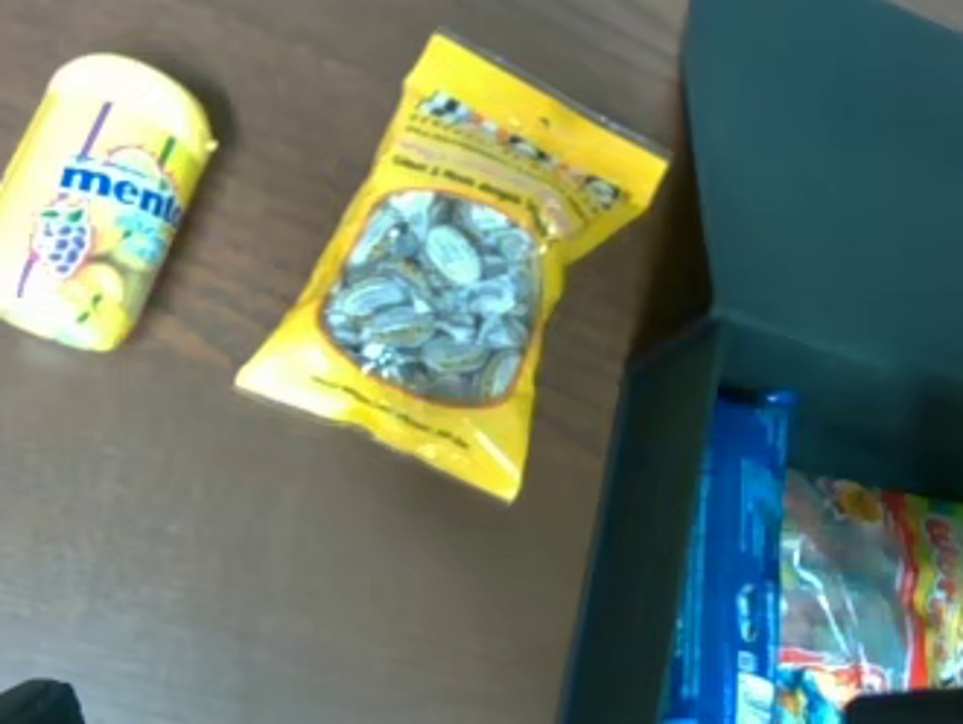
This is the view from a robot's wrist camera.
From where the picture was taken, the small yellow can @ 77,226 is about 30.2 centimeters away.
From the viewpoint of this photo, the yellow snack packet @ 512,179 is 36.9 centimeters away.
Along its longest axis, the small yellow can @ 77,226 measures 9.7 centimeters.
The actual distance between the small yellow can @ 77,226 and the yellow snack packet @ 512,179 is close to 15.7 centimeters.
